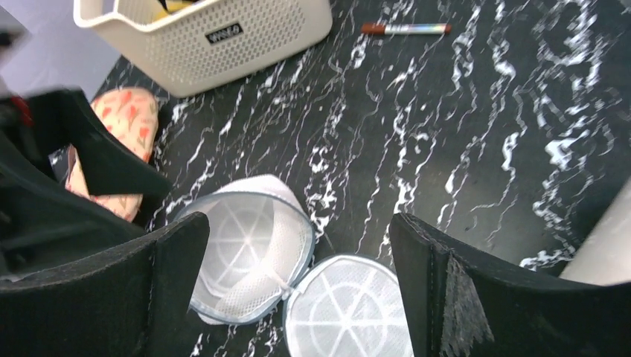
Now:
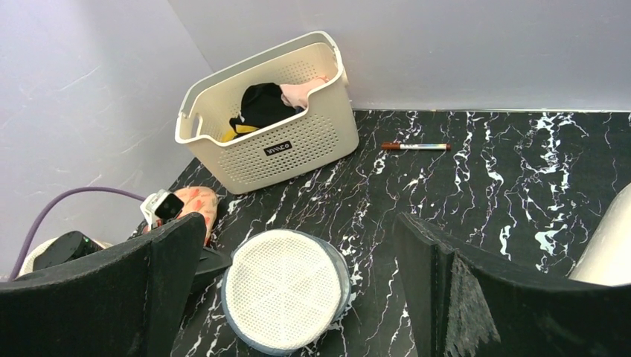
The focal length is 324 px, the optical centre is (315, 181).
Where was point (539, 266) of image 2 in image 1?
[547, 183]
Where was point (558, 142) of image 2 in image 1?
[591, 21]
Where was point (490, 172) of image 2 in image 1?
[498, 64]
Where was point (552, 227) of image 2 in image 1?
[568, 135]
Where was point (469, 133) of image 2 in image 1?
[477, 9]
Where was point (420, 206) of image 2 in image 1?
[408, 109]
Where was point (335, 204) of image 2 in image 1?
[303, 108]
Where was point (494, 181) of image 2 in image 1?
[502, 75]
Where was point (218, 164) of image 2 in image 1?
[146, 58]
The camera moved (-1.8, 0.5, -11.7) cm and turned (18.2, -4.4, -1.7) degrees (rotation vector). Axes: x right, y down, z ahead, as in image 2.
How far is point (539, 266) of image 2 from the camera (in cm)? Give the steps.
Same point in image 1: (547, 183)
Lens distortion: small
Without the rotation = (547, 183) rotated by (-18.2, 4.4, 1.7) degrees = (601, 302)
Shift in x = 601 - 539 = 62 px
Pixels from centre = 601 - 315 = 286 px
Depth = (focal length * move right - pixels from centre * move ahead) / shift = (324 * (-1.8) - 286 * (-11.7)) / 62 = (-583.2 - (-3346.2)) / 62 = 2763 / 62 = 44.6 cm
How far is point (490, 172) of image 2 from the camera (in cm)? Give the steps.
Same point in image 1: (498, 64)
Lens distortion: small
Without the rotation = (498, 64) rotated by (-18.2, 4.4, 1.7) degrees = (522, 175)
Shift in x = 522 - 490 = 32 px
Pixels from centre = 522 - 315 = 207 px
Depth = (focal length * move right - pixels from centre * move ahead) / shift = (324 * (-1.8) - 207 * (-11.7)) / 32 = (-583.2 - (-2421.9)) / 32 = 1838.7 / 32 = 57.5 cm
